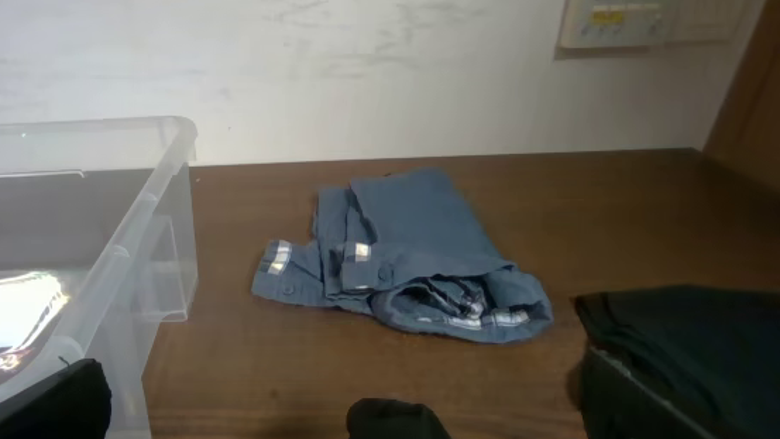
Input: What is the forward (approach-axis) distance from the jaw tips to the container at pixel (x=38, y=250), in mm?
Output: About 279 millimeters.
Input: How far sideways must you move the gripper to be aligned with the container, in mm?
Output: 255 millimeters left to line up with the container.
